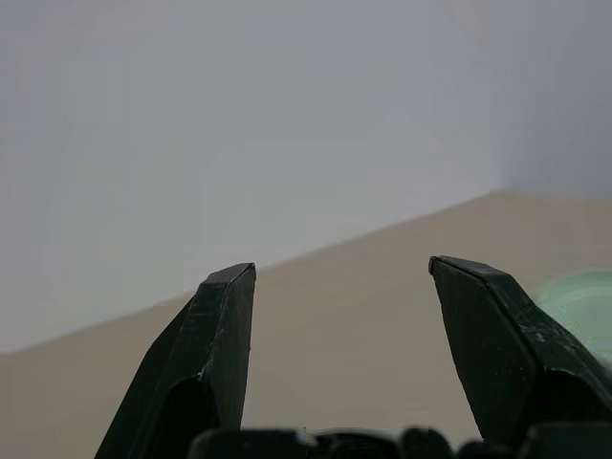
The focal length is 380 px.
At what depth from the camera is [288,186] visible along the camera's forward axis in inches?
25.44

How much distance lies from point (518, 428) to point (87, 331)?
57.8 centimetres

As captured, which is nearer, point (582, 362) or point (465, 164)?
point (582, 362)

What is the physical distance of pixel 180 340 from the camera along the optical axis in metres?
0.065

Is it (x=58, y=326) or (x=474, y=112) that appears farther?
(x=474, y=112)

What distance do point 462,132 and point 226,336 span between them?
87.0 centimetres

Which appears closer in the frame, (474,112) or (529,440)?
(529,440)

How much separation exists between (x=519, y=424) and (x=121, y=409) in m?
0.066

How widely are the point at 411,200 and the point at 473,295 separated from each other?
0.742m

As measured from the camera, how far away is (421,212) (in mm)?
816

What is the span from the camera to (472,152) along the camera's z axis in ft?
2.808

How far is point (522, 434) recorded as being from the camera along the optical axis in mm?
64

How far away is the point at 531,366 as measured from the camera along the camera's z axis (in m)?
0.061

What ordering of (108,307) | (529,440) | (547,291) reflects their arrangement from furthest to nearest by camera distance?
(108,307), (547,291), (529,440)

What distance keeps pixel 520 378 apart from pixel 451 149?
2.739 ft

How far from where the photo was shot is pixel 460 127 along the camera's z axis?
0.822m

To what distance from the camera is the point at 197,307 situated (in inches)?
2.84

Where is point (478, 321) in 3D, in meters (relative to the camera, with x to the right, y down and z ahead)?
(0.035, 0.018, 0.078)

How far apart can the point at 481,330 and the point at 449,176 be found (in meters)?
0.823

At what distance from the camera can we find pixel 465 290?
84 mm

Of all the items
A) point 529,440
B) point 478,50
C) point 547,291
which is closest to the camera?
point 529,440

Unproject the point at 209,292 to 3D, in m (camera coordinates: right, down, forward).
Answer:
(-0.020, 0.012, 0.076)

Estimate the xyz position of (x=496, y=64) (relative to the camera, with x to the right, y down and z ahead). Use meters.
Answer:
(0.422, -0.380, 0.836)
